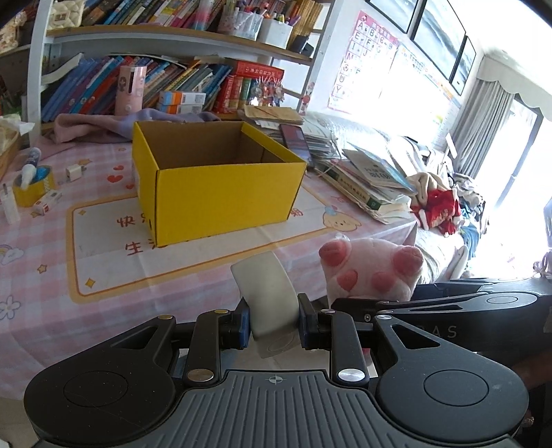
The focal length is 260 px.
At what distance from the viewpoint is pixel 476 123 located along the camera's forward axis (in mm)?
2463

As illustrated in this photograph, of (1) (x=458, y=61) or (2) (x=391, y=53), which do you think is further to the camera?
(1) (x=458, y=61)

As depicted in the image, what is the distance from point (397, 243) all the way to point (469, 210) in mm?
2342

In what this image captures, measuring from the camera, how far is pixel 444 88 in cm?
193.9

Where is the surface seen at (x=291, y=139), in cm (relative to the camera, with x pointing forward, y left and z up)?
(71.3, -4.0, 28.6)

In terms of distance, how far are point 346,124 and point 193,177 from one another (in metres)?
1.284

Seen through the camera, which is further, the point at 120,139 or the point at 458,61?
the point at 458,61

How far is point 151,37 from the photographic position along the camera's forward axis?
1.825 ft

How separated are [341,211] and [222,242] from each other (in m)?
0.312

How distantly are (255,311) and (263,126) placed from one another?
681mm

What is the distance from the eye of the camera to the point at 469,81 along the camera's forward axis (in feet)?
7.033

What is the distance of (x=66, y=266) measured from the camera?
254 mm

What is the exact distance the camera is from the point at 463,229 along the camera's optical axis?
1.703m

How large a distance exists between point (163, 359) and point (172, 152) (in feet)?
1.582

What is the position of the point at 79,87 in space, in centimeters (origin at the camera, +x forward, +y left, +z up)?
(49.6, 59.0, 44.8)

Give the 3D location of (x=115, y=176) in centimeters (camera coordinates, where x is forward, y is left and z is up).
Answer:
(44.0, 33.1, 12.6)

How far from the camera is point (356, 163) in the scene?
0.680 meters

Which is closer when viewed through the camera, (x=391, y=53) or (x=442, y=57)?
(x=391, y=53)

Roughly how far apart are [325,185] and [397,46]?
1540 mm

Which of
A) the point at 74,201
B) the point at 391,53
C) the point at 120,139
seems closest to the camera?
the point at 74,201

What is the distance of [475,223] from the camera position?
2.173 m

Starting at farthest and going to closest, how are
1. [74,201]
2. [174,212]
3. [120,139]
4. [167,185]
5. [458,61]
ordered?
[458,61]
[120,139]
[74,201]
[174,212]
[167,185]

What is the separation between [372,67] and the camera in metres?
1.340
